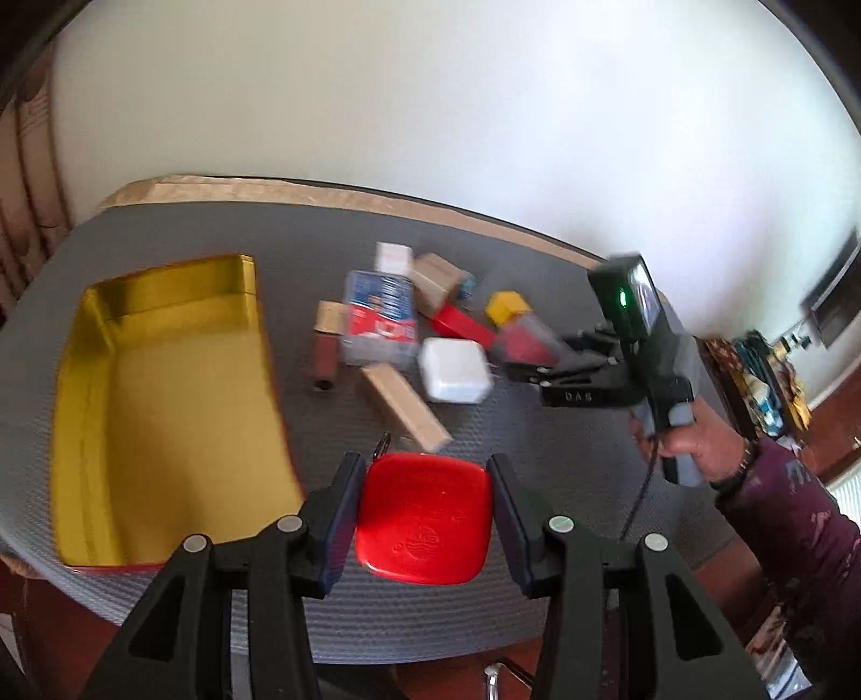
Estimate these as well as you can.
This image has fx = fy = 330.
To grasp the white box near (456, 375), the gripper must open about 58 mm.
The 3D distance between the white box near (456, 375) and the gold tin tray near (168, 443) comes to 234 mm.
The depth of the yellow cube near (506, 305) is 335 mm.
